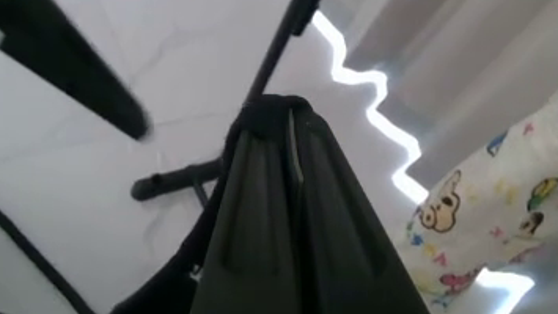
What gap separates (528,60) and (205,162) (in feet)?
2.231

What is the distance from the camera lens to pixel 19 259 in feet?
3.039

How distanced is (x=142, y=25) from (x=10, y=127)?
42.7 centimetres

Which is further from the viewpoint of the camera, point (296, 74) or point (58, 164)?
point (296, 74)

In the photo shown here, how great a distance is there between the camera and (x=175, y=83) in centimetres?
122.2

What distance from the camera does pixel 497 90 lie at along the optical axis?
105.0cm

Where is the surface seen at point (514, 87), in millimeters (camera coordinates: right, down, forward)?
(454, -137, 1016)

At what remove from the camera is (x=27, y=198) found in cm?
98.8

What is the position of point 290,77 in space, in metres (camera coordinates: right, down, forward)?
(0.027, -0.210, 1.332)

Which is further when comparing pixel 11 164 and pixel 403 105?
pixel 403 105

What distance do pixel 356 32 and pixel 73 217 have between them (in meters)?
0.841

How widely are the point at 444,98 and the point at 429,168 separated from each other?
17.1cm

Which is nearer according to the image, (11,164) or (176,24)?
(11,164)

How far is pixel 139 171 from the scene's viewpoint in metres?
1.086

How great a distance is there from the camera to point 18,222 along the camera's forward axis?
0.959 m

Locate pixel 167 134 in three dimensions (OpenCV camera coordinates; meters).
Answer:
(-0.255, -0.054, 1.150)

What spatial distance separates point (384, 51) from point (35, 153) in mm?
881

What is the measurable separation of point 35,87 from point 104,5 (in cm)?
30.6

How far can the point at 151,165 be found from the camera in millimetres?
1102

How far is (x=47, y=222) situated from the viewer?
97.8cm

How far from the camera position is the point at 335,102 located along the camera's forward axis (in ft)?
4.379
